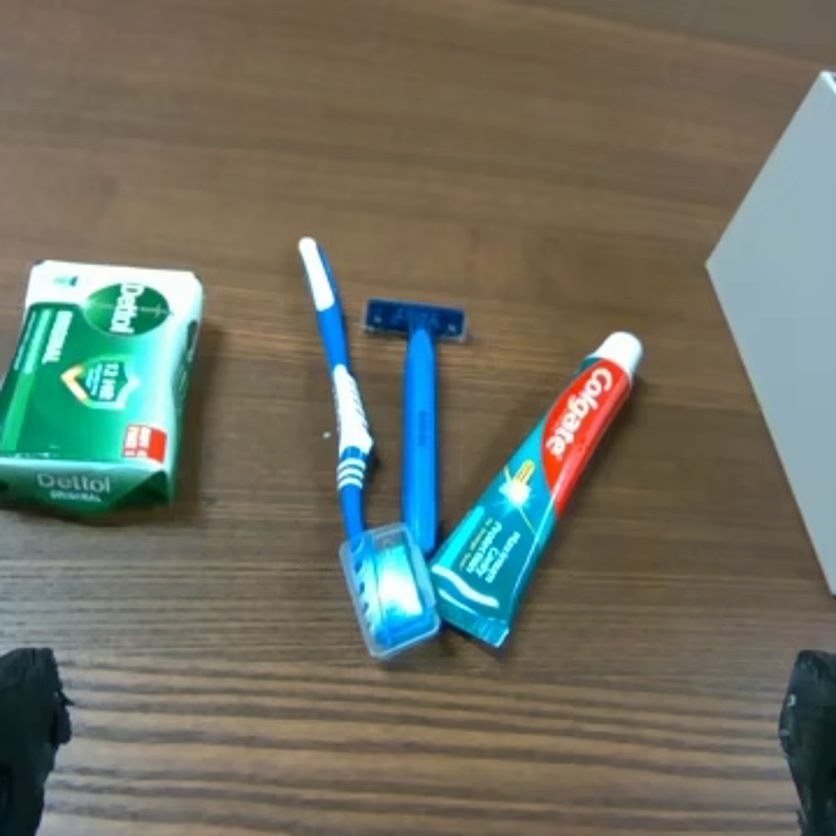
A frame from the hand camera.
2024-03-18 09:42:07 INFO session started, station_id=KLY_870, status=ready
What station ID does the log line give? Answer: KLY_870
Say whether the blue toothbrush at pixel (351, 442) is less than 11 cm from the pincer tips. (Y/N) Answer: N
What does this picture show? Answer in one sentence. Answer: It shows a gripper's view of a soap pack, a toothbrush, a razor and a tube of toothpaste on a brown wooden surface.
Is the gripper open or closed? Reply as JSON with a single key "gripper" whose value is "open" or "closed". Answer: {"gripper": "open"}
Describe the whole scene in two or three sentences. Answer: Several toiletries lie on a brown wood-grain surface: a green and white Dettol soap pack on the left, with a blue and white toothbrush, a blue razor and a Colgate toothpaste tube grouped near the middle. Part of a plain pale object shows at the right edge. Dark gripper fingers are visible at the two lower corners.
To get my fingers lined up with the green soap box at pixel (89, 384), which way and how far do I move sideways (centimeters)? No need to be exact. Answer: left 10
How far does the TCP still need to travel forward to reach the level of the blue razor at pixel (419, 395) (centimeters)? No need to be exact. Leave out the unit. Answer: 18
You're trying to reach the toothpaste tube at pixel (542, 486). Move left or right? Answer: right
